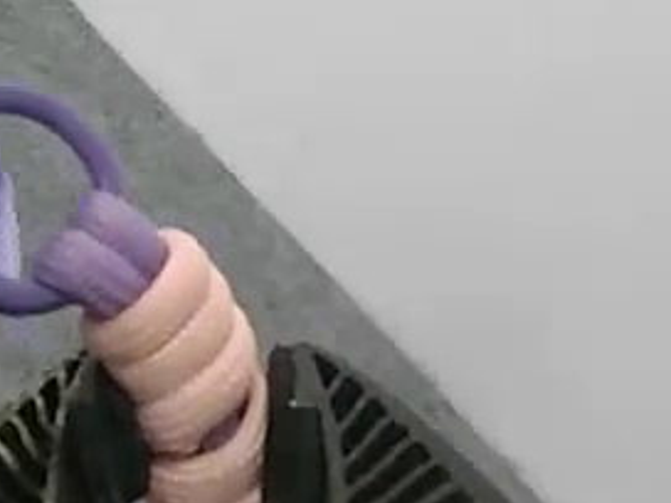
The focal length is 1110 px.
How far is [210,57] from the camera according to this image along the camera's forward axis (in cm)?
58.3

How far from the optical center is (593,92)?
0.51 m

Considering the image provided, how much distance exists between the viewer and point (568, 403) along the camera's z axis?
579 mm

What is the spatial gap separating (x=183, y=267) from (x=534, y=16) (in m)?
0.41

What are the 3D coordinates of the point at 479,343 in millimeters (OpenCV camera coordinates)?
(75, 48, 588)

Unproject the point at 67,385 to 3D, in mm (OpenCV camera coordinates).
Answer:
(-29, 15, 123)

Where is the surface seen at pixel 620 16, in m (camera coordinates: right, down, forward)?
(0.125, -0.103, 0.486)

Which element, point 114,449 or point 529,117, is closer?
point 114,449

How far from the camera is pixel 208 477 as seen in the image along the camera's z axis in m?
0.13

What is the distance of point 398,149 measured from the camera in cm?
56.1

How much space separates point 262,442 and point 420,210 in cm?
44.8

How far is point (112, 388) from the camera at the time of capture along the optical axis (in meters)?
0.12

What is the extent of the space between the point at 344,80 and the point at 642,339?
7.62 inches

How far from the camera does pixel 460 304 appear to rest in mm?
582

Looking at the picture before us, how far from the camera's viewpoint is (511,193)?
0.55 metres

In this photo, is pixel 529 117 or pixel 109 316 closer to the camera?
pixel 109 316

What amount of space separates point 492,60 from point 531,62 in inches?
0.74

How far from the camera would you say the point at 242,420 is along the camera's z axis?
127 mm

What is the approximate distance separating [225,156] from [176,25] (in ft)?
0.24
